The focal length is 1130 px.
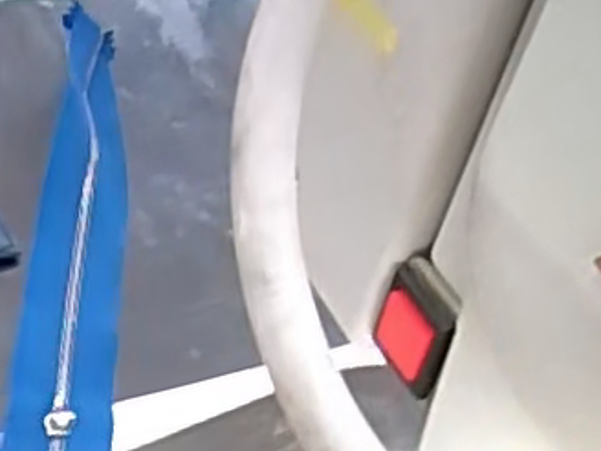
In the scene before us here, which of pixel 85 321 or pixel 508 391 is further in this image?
pixel 85 321

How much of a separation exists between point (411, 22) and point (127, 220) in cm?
24.1

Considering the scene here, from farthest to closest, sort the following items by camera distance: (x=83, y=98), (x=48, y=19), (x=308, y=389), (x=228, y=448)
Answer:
(x=48, y=19) > (x=83, y=98) > (x=228, y=448) > (x=308, y=389)

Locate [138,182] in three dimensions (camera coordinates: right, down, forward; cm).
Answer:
(-6.2, -1.6, 43.0)

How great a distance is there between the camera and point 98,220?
405mm

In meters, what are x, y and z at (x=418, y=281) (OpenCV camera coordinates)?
(0.021, 0.010, 0.203)

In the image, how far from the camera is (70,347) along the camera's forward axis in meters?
0.360

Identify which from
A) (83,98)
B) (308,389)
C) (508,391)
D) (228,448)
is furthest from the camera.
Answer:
(83,98)

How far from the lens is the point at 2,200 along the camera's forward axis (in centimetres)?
40.1

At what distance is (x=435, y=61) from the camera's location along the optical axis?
0.186 metres

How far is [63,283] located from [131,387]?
5.0 centimetres

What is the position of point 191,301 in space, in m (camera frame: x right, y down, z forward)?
(-0.037, 0.026, 0.383)

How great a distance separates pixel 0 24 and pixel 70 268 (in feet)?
0.518

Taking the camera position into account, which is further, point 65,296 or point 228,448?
point 65,296

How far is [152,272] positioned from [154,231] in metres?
0.022

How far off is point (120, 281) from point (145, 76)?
12.7 cm

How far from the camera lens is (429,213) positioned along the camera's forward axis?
0.652ft

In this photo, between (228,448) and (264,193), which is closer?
(264,193)

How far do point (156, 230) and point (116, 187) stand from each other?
0.026 m

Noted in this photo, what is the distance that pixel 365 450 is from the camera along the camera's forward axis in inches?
5.32

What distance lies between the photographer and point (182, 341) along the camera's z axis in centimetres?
37.1

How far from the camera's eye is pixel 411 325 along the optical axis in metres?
0.208

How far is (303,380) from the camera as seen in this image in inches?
5.38
